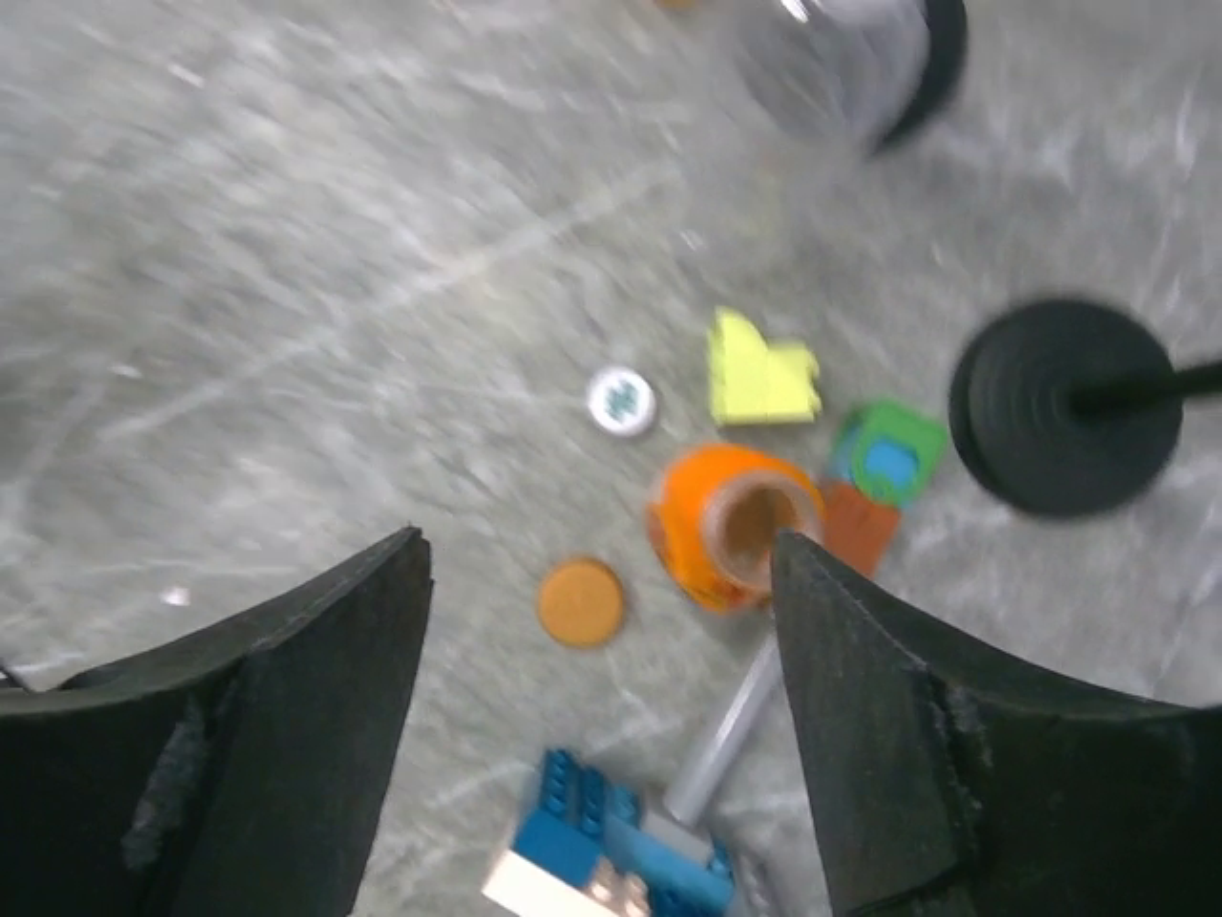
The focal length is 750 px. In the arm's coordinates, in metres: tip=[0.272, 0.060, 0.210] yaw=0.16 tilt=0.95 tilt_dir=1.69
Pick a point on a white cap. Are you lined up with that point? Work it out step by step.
White cap: at (621, 402)
Going straight down, the gripper lands at: (597, 524)
Error right in the image ≈ 0.011 m
Error up in the image ≈ 0.056 m
Image right, in the arm's axes = (cos(yaw), sin(yaw)) = (cos(0.16), sin(0.16)) = (0.987, 0.159)
Image up, in the arm's axes = (-sin(yaw), cos(yaw)) = (-0.159, 0.987)
Move = error right × image right + error up × image up = 0.011 × (0.987, 0.159) + 0.056 × (-0.159, 0.987) = (0.002, 0.057) m
Target = tip + move = (0.272, 0.060) + (0.002, 0.057) = (0.274, 0.117) m
Distance to move = √(0.002² + 0.057²) = 0.057 m
Lined up (within 0.02 m)? 0.057 ≥ 0.02, so no
